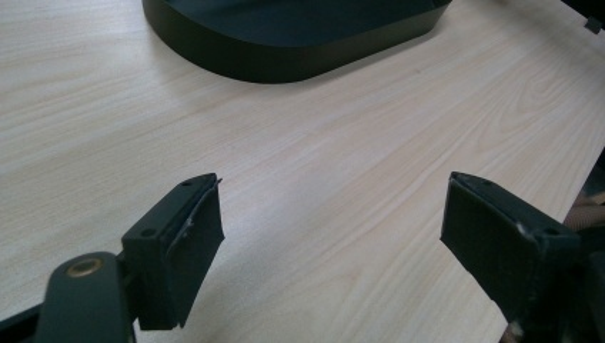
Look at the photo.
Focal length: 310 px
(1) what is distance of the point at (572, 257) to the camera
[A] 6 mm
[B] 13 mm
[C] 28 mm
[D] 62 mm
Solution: [D]
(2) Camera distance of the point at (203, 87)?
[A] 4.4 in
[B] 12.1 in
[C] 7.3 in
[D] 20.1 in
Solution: [C]
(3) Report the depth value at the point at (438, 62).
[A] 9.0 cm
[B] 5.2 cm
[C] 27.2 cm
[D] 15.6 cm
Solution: [C]
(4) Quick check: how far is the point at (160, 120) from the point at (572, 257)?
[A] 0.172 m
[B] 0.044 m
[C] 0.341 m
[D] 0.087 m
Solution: [A]
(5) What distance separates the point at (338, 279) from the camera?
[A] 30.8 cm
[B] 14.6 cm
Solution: [B]
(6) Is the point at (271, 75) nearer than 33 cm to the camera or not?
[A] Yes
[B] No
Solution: [A]
